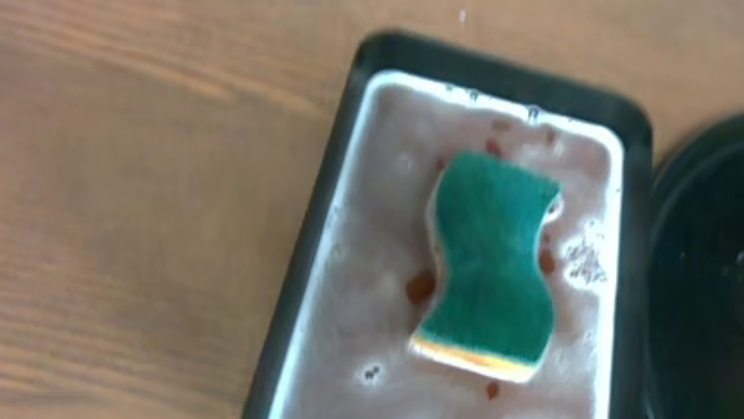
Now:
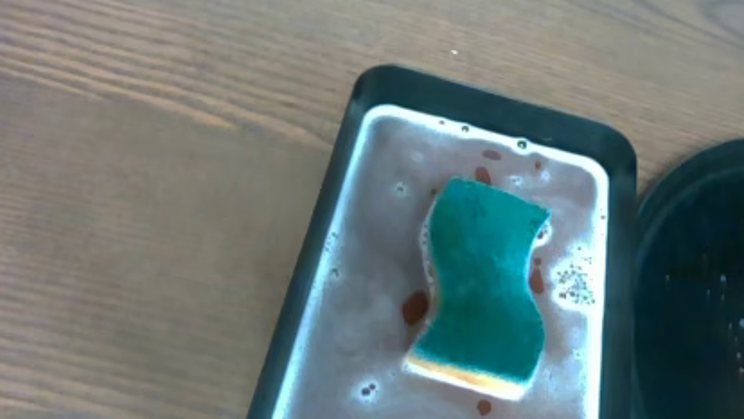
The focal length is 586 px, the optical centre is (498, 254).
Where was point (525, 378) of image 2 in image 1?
[534, 360]
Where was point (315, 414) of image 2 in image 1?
[318, 396]
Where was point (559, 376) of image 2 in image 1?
[570, 358]
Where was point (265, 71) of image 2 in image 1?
[263, 36]
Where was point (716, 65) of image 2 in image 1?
[738, 29]
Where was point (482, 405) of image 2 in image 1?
[490, 388]
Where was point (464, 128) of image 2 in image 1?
[472, 96]
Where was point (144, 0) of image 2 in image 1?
out of view
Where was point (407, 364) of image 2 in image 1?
[412, 345]
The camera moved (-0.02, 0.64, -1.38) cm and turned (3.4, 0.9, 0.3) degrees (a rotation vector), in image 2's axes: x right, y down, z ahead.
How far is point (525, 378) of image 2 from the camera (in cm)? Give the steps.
Same point in image 1: (534, 360)
Lens distortion: small
Without the rotation = (534, 360) rotated by (-3.4, -0.9, -0.3) degrees = (526, 396)
Parallax in y = 396 - 378 = 18 px
Pixels from centre = 396 - 254 = 142 px
Depth = (focal length * move down - pixels from centre * move ahead) / parallax = (586 * 0.64 - 142 * (-1.38)) / 18 = (375.04 - (-195.96)) / 18 = 571 / 18 = 31.7 cm
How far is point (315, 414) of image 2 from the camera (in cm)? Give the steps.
Same point in image 1: (318, 396)
Lens distortion: small
Without the rotation = (318, 396) rotated by (-3.4, -0.9, -0.3) degrees = (306, 435)
Parallax in y = 435 - 414 = 21 px
Pixels from centre = 435 - 254 = 181 px
Depth = (focal length * move down - pixels from centre * move ahead) / parallax = (586 * 0.64 - 181 * (-1.38)) / 21 = (375.04 - (-249.78)) / 21 = 624.82 / 21 = 29.8 cm
